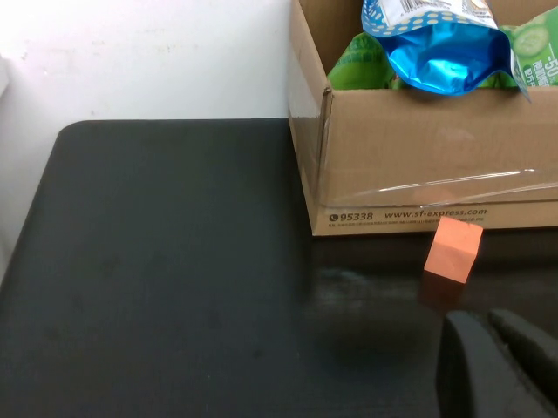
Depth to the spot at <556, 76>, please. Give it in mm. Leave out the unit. 446
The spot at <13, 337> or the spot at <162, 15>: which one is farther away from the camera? spot at <162, 15>
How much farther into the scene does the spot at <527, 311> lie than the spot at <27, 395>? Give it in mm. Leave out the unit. 71
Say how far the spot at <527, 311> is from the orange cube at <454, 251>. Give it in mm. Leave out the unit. 75
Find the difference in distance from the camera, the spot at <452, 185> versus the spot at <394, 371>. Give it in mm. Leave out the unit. 72
